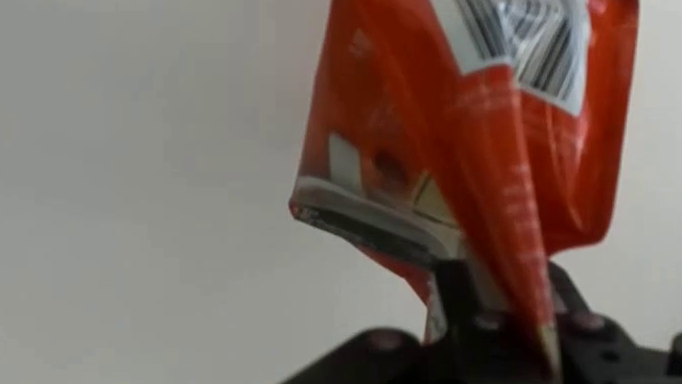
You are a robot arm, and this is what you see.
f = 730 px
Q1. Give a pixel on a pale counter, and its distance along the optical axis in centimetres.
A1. 64,273, 28.1 centimeters

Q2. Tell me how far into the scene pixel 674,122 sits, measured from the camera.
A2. 26.3 centimeters

